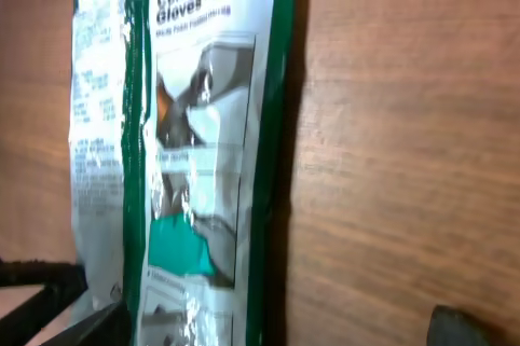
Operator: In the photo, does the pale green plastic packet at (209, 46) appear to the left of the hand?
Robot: yes
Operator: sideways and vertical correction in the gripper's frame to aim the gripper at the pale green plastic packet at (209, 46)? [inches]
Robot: You'd move 1.0in to the left and 2.6in up.
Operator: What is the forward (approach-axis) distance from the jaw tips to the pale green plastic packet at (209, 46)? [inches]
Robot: 2.6in from the fingertips.
